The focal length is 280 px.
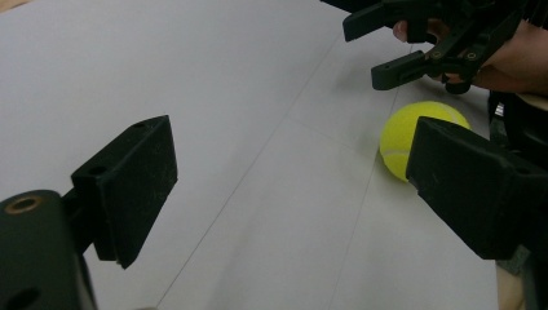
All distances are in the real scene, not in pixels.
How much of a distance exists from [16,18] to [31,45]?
0.049 metres

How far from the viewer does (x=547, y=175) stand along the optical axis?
0.063m

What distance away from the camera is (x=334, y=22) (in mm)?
394

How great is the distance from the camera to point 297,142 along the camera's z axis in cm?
24.9

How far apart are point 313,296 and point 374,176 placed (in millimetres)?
115

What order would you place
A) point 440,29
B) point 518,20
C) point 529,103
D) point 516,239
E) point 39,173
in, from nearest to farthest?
point 516,239
point 39,173
point 518,20
point 440,29
point 529,103

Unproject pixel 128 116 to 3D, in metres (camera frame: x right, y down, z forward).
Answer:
(-0.120, -0.032, 0.231)

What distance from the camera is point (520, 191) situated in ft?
0.209

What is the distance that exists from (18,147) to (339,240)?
0.237 m

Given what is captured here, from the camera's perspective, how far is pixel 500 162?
6.7 centimetres

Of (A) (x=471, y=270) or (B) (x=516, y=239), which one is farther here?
(A) (x=471, y=270)

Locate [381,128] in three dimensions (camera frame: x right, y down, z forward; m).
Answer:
(0.108, -0.027, 0.281)

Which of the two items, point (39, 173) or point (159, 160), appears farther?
point (39, 173)

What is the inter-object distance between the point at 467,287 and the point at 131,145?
23.6 centimetres

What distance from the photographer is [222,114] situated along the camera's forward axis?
252 millimetres

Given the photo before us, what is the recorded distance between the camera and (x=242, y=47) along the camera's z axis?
31.8cm

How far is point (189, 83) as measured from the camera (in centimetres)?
26.7
